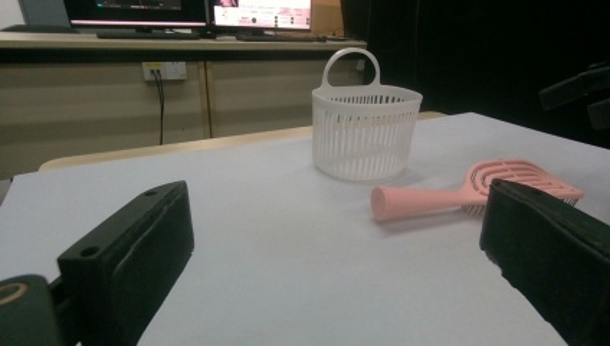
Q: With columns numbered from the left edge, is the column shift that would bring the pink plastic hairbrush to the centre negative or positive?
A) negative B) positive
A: A
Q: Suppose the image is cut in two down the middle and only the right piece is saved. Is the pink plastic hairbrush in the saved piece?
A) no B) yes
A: B
